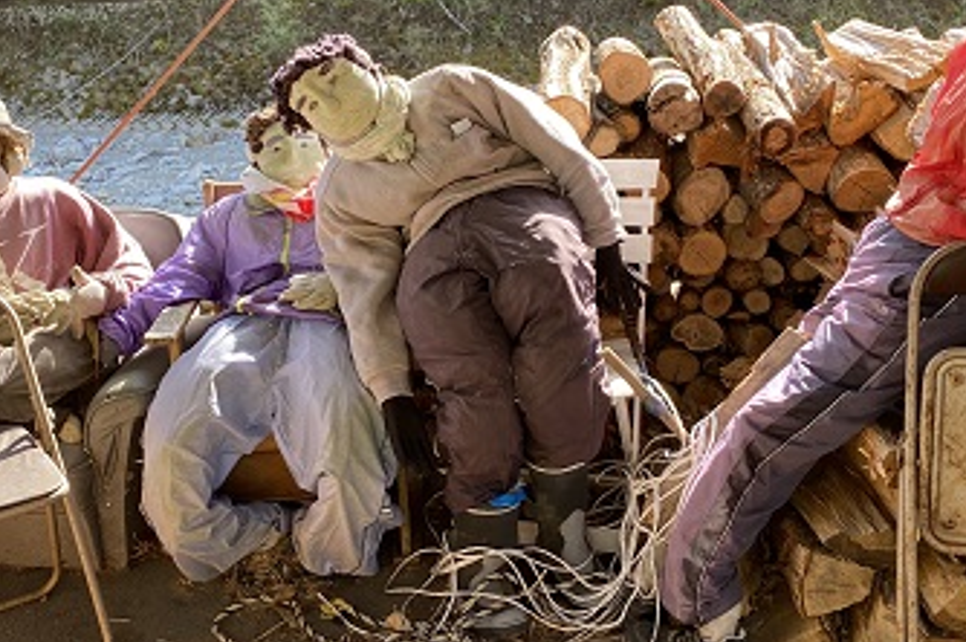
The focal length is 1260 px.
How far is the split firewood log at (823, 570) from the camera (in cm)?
298.0
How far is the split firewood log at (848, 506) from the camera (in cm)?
298.4
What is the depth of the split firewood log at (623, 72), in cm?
427.7
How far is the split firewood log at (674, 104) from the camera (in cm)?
421.1
